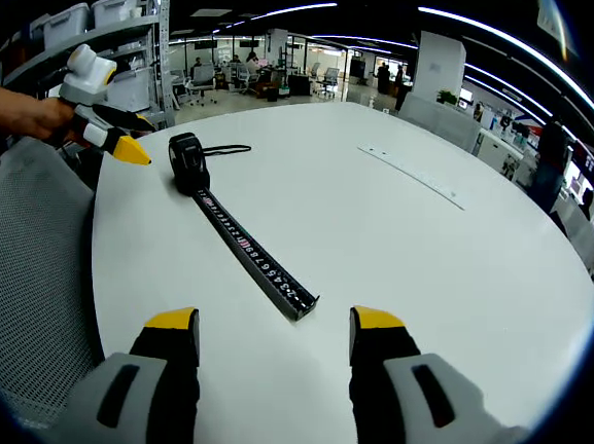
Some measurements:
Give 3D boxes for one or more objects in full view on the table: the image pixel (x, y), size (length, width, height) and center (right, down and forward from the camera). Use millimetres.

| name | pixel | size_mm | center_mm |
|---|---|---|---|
| black tape measure | [187, 159] | [279, 46, 77] | [-83, -16, 232] |

